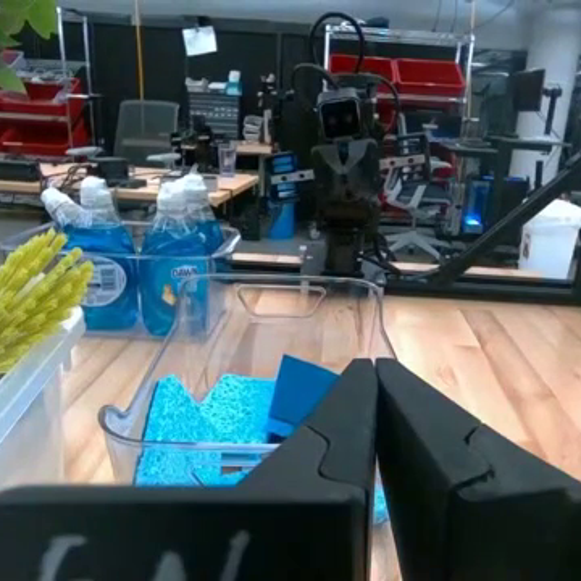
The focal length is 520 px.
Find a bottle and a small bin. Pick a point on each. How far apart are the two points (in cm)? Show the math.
Bottle: at (97, 234), depth ≈ 55.8 cm
Small bin: at (428, 78), depth ≈ 412.1 cm
Offset across the image ≈ 194.6 cm
Depth offset = 412.1 − 55.8 = 356.3 cm
Total distance = √(offset across the image² + depth offset²) = √(194.6² + 356.3²) = 406.0 cm
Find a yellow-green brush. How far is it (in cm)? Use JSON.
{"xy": [26, 299], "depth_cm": 22.5}
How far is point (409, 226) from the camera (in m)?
4.207
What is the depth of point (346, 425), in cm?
7.4
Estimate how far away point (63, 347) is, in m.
0.221
